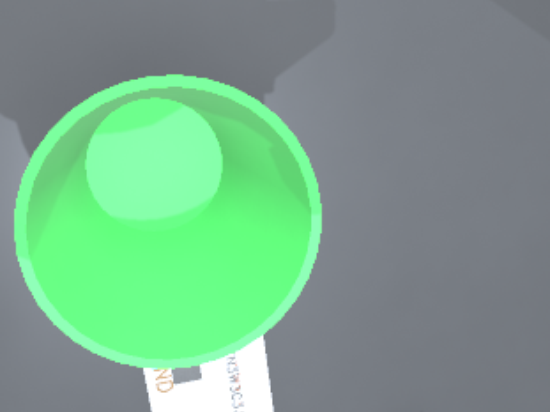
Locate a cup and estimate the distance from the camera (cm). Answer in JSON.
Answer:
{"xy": [167, 221], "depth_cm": 27.8}

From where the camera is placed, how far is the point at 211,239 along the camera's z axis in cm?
25.9

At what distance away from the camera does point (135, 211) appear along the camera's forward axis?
27.4 centimetres

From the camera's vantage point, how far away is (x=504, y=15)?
291mm

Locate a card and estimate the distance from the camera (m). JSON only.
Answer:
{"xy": [211, 400], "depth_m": 0.307}

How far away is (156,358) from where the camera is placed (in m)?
0.20
